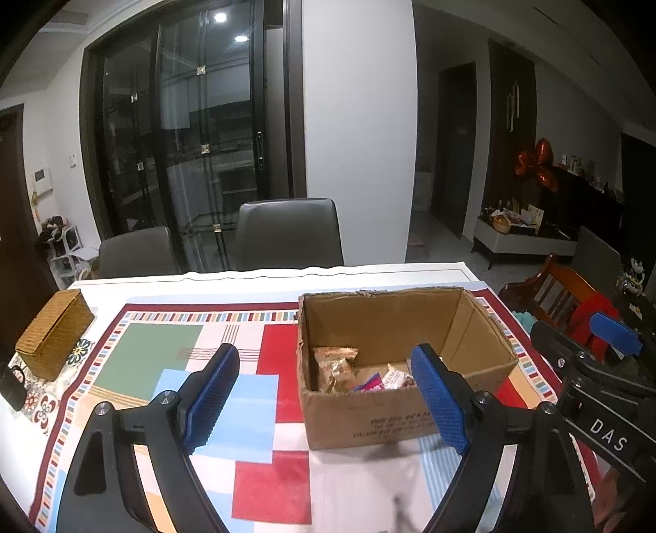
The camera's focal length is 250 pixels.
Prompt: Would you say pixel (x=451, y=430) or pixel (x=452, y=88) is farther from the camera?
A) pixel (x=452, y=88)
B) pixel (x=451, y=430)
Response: A

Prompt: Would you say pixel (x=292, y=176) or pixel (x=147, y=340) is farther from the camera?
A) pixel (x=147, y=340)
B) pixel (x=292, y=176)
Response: B

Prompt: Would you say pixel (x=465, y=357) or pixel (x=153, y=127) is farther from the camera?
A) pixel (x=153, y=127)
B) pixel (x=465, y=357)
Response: A

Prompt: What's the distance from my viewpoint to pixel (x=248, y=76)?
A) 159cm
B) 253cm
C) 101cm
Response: C

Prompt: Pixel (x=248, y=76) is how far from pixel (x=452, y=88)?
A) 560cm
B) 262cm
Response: B

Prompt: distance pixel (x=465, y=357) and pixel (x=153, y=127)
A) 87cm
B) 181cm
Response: B

